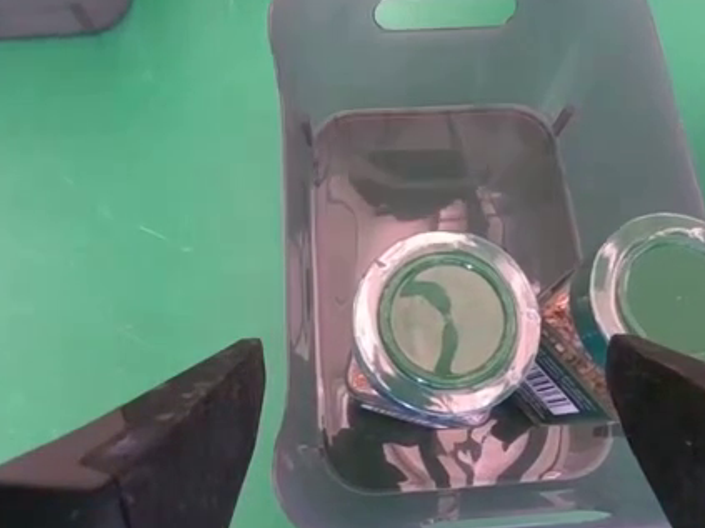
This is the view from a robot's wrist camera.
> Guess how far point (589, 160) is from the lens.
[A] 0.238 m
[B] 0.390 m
A
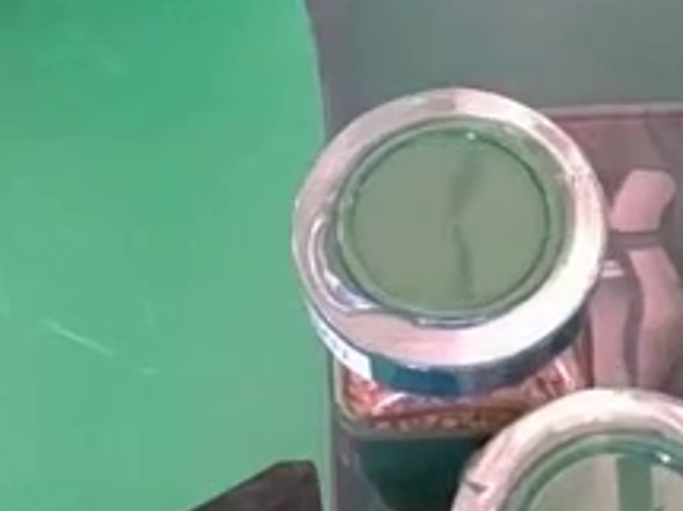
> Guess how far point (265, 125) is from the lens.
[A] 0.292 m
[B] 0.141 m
A
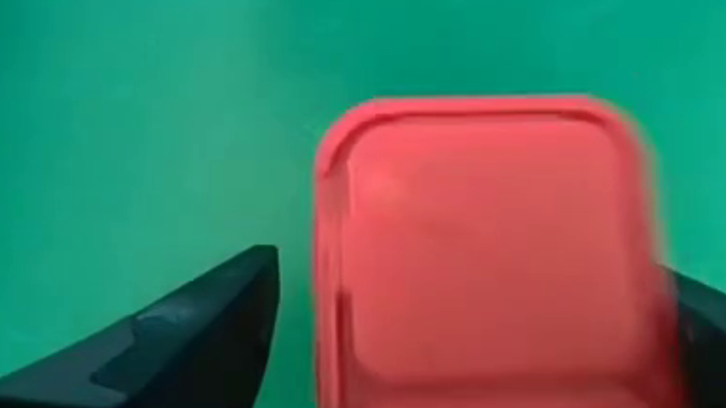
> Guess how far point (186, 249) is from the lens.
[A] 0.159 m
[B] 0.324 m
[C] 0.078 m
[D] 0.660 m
A
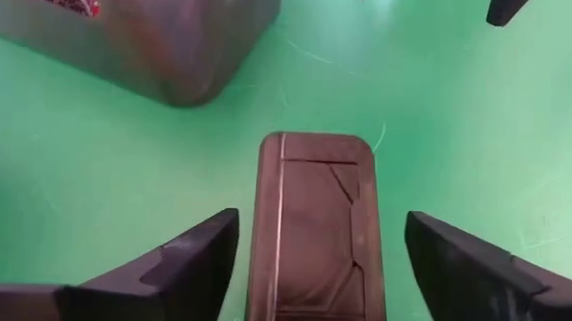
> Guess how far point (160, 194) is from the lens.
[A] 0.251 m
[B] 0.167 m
B
